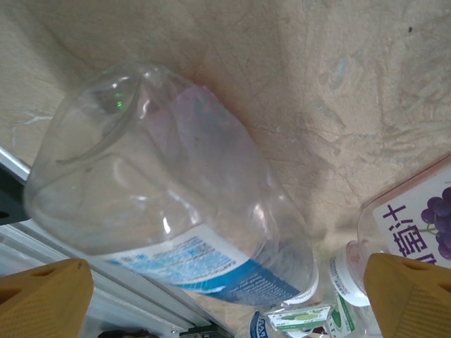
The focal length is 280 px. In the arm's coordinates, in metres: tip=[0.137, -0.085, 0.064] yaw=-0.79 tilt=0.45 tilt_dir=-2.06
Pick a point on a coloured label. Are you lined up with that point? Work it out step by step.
Coloured label: at (198, 262)
Where the gripper would land: (225, 267)
Error right in the picture ≈ -0.009 m
Error up in the picture ≈ 0.020 m
Picture right, in the arm's axes = (cos(yaw), sin(yaw)) = (cos(-0.79), sin(-0.79)) = (0.704, -0.710)
Picture up, in the arm's axes = (-sin(yaw), cos(yaw)) = (0.710, 0.704)
Move = error right · picture right + error up · picture up = -0.009 · (0.704, -0.710) + 0.020 · (0.710, 0.704) = (0.008, 0.020) m
New position = tip + move = (0.137, -0.085) + (0.008, 0.020) = (0.145, -0.065) m
Length of the move = √(0.008² + 0.020²) = 0.022 m
Lined up (within 0.02 m)? 0.022 ≥ 0.02, so no
